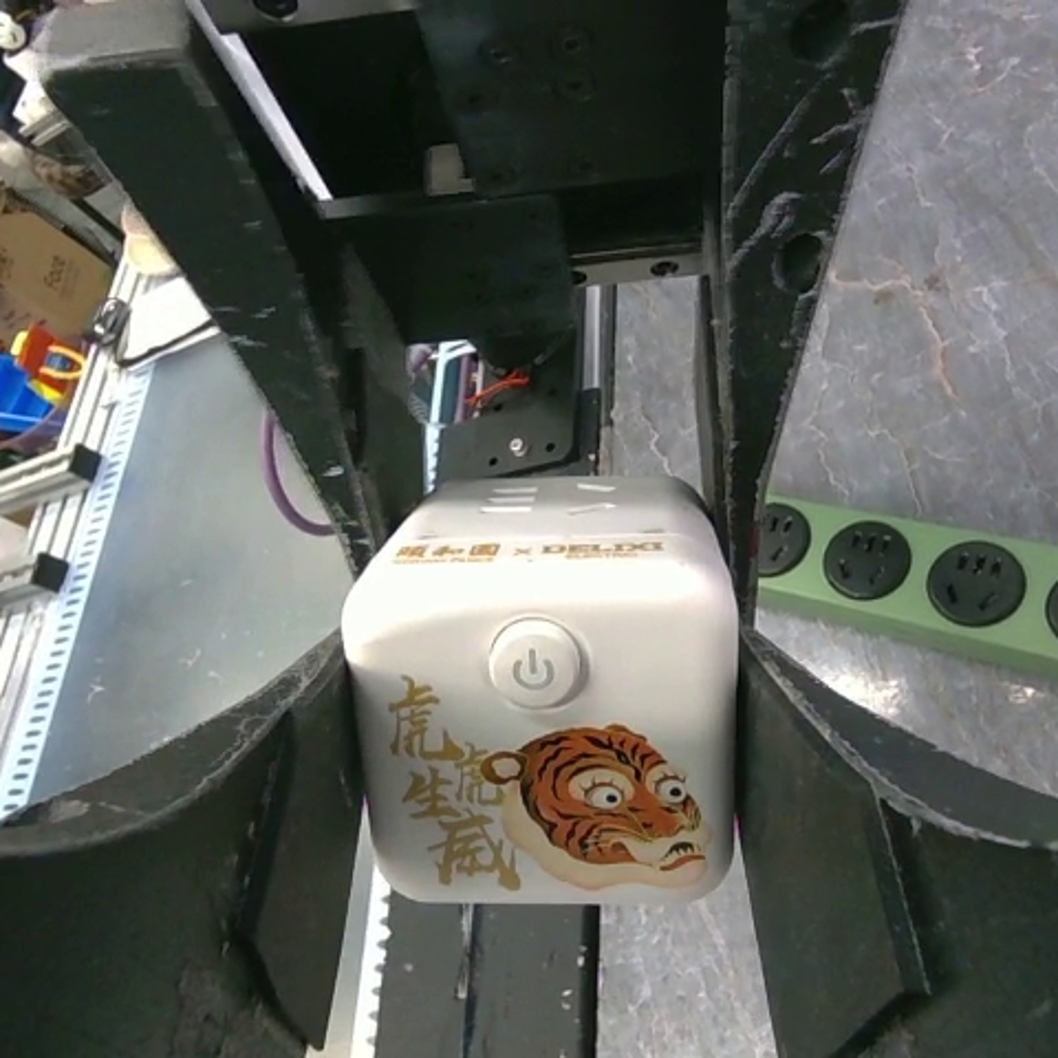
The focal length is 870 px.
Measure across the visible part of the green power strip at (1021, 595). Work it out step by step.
Real size ≈ 5.0 cm
Endpoints: (1008, 667), (1031, 543)
Apparent size = √((1031 - 1008)² + (667 - 543)²) = 126 px
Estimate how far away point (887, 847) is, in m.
0.076
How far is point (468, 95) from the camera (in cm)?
12.5
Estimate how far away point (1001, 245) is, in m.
0.436
